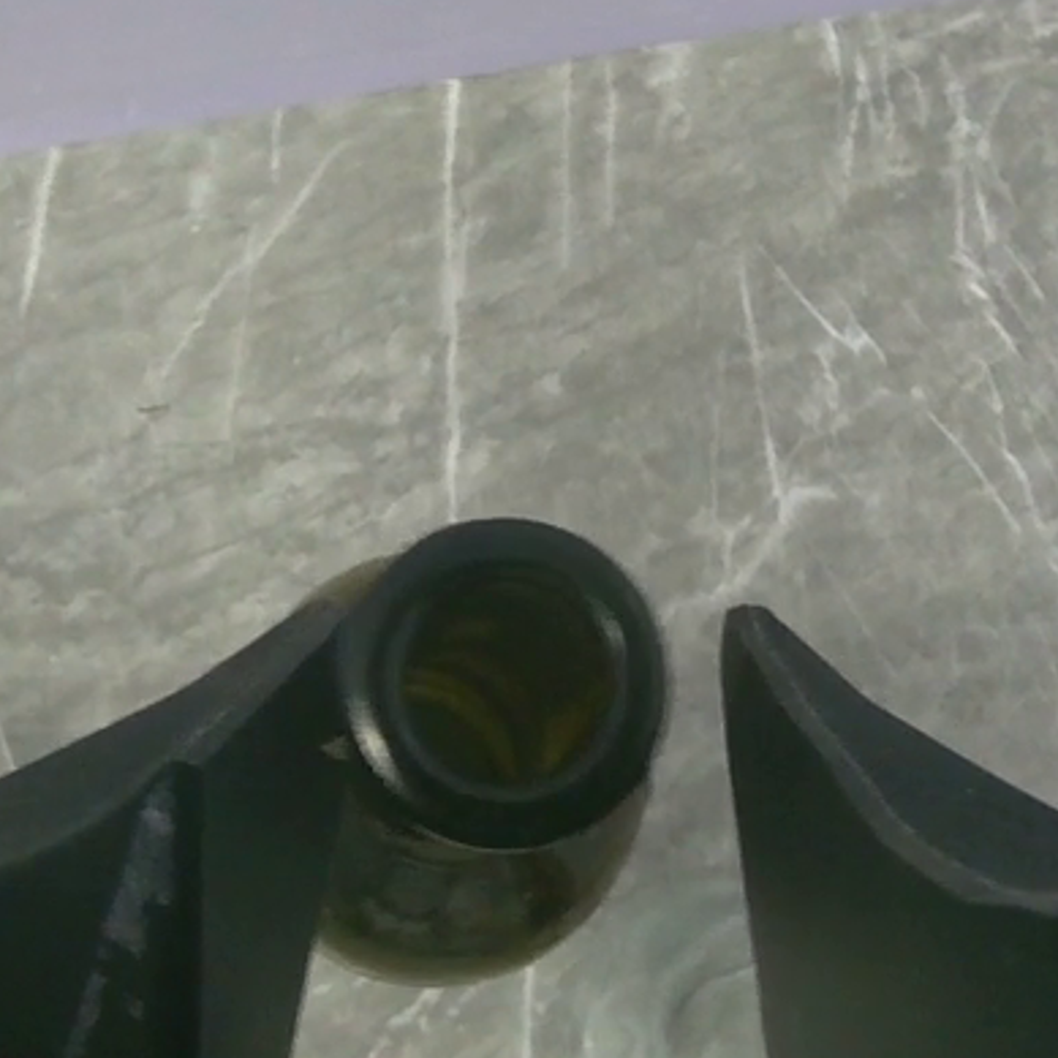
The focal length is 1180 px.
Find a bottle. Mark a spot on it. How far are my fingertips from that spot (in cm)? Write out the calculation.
Where the fingertips would meet: at (533, 627), depth ~ 14.9 cm
Bottle: at (496, 640), depth ~ 11.4 cm
Ahead = object depth - fingertip depth = 11.4 - 14.9 = -3.5 cm
Right of the fingertips ~ -0.2 cm
Down from the fingertips ~ -0.3 cm
Straight-line distance = sqrt(ahead**2 + right**2 + down**2) = sqrt((-3.5)**2 + (-0.2)**2 + (-0.3)**2) = 3.5 cm
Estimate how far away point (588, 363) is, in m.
0.43
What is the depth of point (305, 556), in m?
0.40
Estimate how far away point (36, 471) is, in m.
0.39
